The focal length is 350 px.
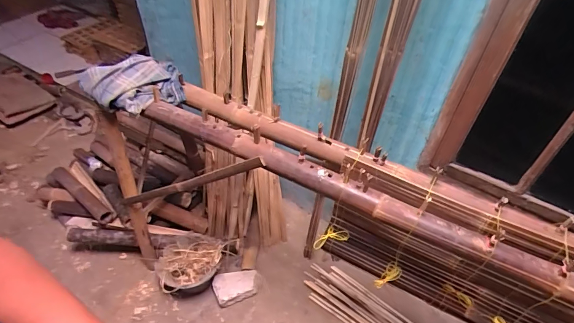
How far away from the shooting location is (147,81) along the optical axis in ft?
3.439

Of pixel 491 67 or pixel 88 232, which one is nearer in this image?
pixel 491 67

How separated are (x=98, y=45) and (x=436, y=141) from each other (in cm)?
212.1

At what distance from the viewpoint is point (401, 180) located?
861mm

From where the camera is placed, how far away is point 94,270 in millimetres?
1623

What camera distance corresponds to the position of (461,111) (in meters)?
1.127

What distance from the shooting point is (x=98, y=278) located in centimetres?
160.1

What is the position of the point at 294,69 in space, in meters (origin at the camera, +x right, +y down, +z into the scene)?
(0.032, -0.365, 1.415)

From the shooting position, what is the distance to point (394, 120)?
1275 mm

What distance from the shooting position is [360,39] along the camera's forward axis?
1.061 meters

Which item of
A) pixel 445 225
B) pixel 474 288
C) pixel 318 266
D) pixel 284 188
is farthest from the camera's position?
pixel 284 188

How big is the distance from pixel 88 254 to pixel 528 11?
1898 mm

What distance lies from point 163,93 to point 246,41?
34.6 centimetres

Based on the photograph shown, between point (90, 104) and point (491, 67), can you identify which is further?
point (90, 104)

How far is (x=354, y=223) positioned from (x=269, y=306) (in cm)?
71.4

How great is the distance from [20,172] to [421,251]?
2019mm

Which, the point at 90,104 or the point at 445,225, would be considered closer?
the point at 445,225

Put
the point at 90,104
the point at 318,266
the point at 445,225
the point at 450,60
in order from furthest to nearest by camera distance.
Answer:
the point at 90,104, the point at 318,266, the point at 450,60, the point at 445,225

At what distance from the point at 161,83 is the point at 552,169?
1656 mm

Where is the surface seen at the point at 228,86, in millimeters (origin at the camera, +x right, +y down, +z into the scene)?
(-214, -278, 1343)

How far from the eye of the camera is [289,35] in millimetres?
1328

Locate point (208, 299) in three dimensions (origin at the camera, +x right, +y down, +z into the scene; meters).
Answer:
(-0.340, 0.609, 1.535)

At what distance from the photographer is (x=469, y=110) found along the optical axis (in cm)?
112.0
